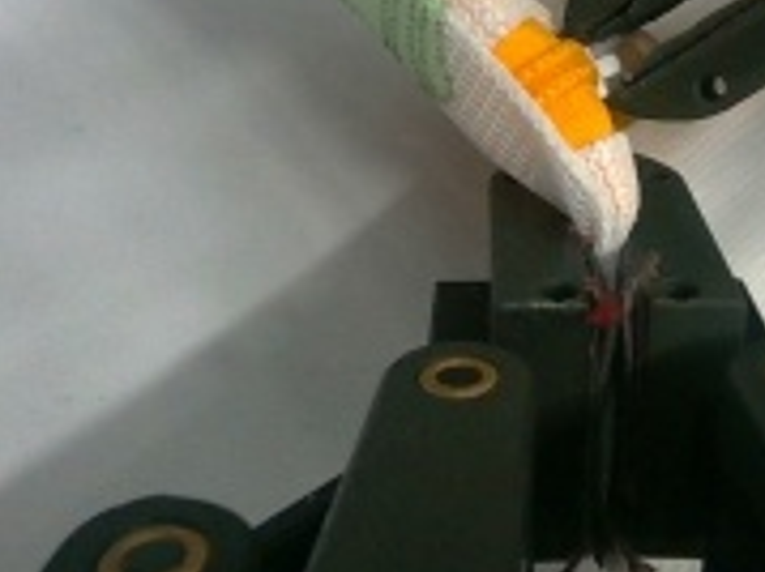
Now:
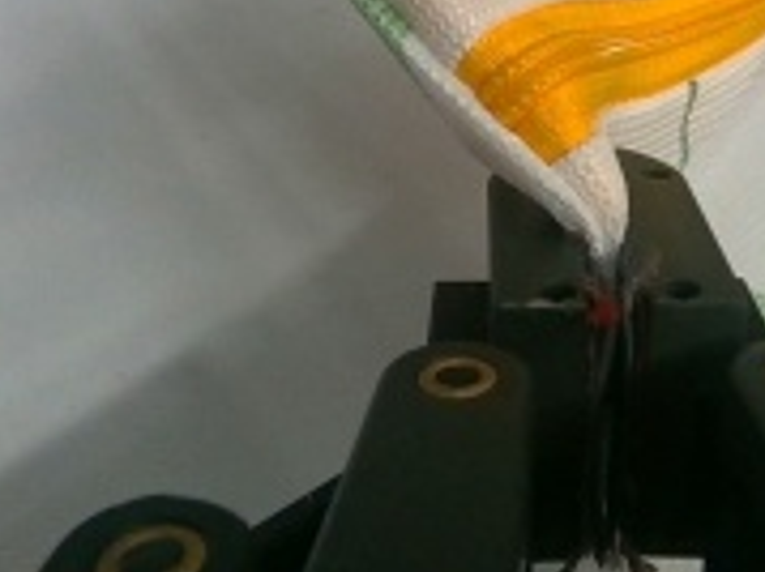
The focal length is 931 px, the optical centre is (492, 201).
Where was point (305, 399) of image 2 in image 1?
[211, 442]
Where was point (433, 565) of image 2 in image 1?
on the gripper
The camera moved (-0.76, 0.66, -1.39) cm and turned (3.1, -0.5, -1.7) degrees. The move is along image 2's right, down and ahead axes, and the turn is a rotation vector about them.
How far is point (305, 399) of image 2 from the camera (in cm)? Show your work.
Same point in image 1: (211, 442)
Lens distortion: small
Corrected for the turn = (211, 442) rotated by (-3.1, 0.5, 1.7) degrees = (208, 487)
Shift in x = 208 - 305 = -97 px
Pixels from centre = 208 - 492 = -284 px
Depth = (focal length · move right - pixels from centre · move ahead) / shift = (931 · (-0.76) - (-284) · (-1.39)) / (-97) = (-707.56 - 394.76) / (-97) = -1102.32 / (-97) = 11.4 cm
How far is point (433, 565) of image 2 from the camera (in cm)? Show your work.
Same point in image 1: it moves with the camera, so can't triangulate
Depth ≈ 5.4 cm
